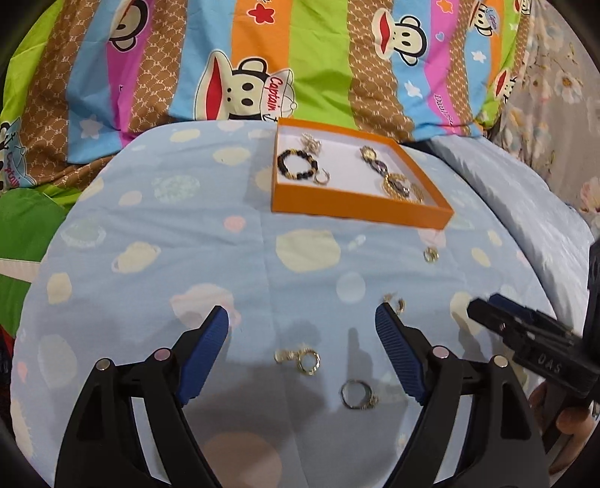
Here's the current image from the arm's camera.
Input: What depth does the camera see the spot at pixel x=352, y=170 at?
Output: 301 mm
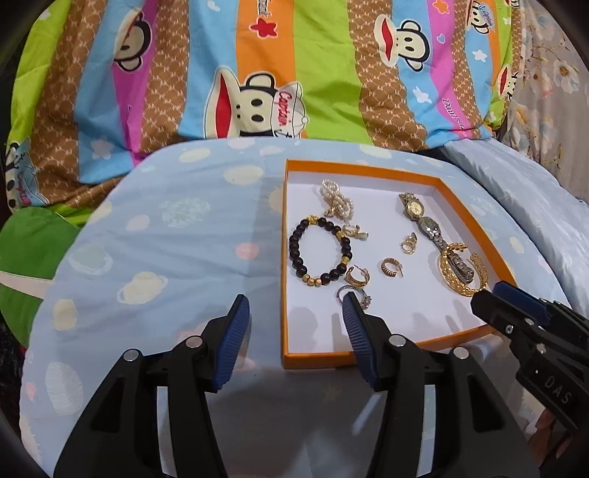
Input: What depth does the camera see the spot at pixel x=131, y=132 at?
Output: 375 mm
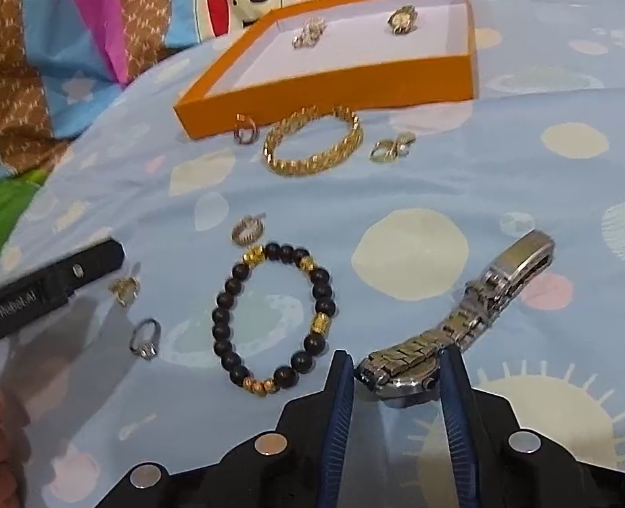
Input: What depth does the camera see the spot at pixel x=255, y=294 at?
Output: 184 mm
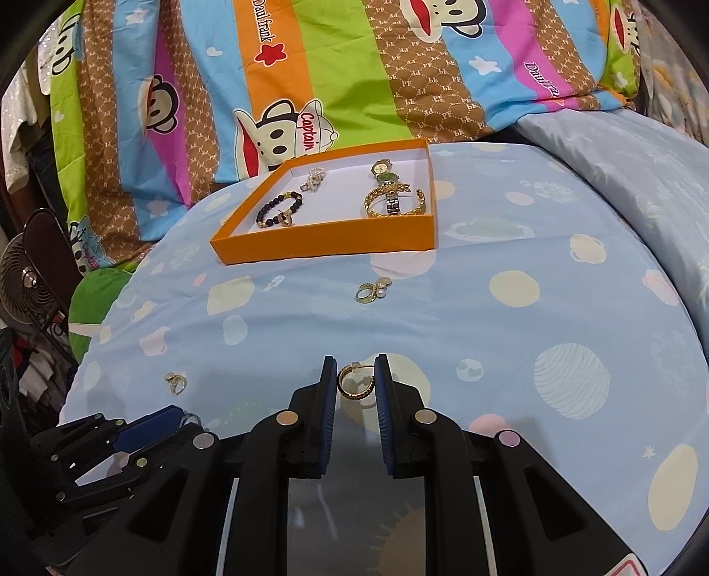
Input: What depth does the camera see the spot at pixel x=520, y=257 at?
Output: 173 mm
